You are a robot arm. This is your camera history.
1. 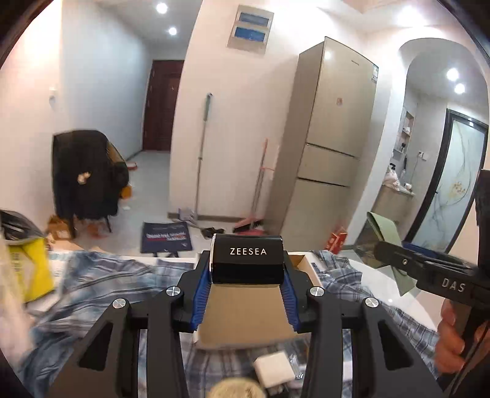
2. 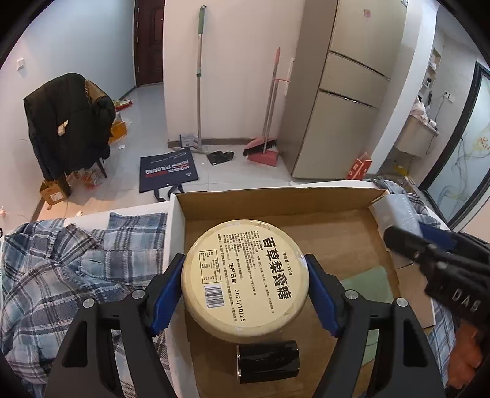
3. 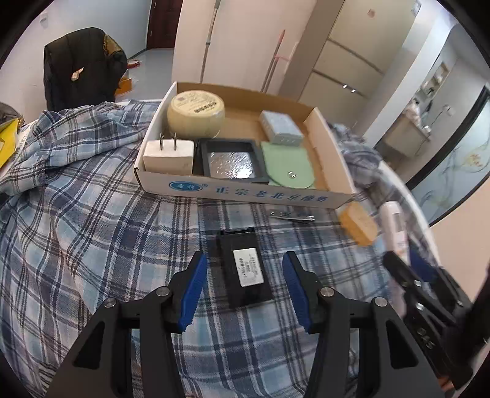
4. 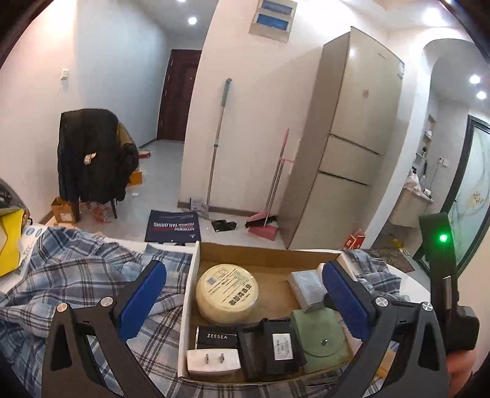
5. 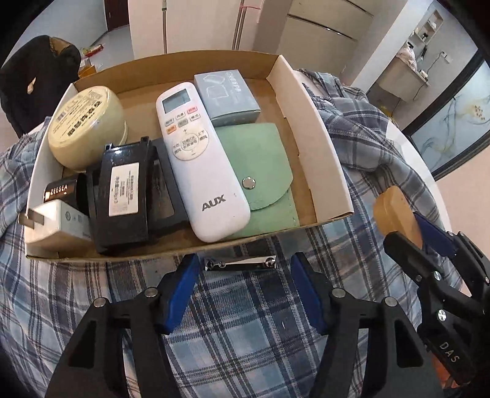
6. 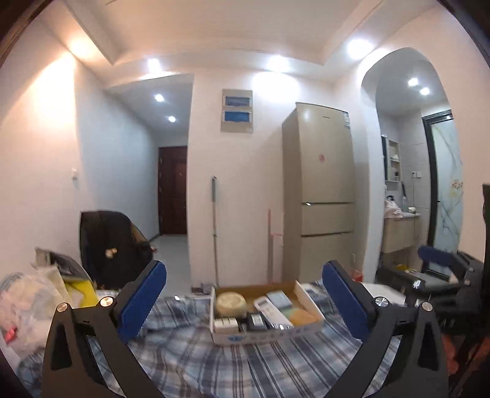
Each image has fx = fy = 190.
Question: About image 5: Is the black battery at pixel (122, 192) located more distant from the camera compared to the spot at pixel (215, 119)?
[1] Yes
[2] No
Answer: 2

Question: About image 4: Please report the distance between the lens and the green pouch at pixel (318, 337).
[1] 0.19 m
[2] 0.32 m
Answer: 1

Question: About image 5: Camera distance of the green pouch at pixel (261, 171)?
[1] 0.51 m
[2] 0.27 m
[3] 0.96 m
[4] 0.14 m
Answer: 4

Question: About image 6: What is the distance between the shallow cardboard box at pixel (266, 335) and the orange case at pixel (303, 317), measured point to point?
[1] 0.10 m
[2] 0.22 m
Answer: 1

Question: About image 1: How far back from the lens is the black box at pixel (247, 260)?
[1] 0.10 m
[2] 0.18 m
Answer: 1

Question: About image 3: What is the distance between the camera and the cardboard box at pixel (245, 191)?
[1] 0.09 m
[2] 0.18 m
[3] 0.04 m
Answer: 2

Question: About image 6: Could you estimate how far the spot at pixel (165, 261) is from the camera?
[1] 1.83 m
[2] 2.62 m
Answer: 2

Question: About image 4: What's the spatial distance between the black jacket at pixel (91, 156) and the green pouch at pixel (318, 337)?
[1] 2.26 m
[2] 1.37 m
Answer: 2

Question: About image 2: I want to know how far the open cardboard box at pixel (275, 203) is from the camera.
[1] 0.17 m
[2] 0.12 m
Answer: 1

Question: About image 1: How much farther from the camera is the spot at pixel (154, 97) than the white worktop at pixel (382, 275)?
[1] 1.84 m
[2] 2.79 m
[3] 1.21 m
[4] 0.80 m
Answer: 2

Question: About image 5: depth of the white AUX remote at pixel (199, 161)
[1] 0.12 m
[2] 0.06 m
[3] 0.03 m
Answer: 1

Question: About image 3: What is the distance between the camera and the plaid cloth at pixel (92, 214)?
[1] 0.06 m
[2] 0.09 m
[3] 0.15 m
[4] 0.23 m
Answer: 3

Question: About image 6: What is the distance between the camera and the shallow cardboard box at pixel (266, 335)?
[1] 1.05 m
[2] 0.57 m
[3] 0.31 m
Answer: 3

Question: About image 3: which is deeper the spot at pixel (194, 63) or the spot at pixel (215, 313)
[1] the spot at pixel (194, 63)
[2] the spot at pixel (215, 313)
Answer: 1

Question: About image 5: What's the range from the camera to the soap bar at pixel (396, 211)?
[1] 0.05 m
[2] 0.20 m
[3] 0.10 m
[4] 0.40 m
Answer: 3

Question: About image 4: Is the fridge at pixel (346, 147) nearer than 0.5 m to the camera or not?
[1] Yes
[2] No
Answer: 2

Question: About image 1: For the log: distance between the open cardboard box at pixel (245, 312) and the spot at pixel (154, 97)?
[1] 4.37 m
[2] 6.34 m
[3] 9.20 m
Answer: 1

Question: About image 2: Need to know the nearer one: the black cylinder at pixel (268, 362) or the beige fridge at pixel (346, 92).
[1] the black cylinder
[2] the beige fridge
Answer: 1

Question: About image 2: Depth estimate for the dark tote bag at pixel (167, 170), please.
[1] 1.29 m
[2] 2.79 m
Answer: 1

